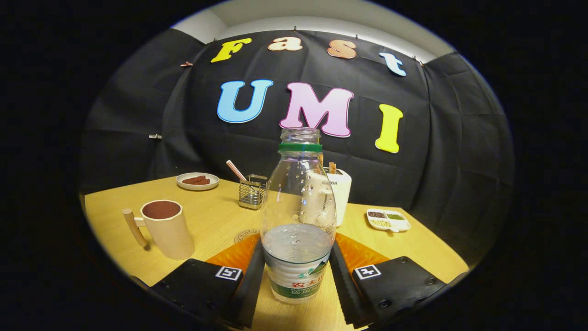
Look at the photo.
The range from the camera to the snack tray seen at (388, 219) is 16.4 inches.
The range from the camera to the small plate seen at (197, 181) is 23.0 inches.
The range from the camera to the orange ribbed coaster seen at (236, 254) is 3.7 inches.
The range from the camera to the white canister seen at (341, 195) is 15.0 inches.
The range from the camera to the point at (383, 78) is 24.1 inches.
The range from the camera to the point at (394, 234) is 13.3 inches.
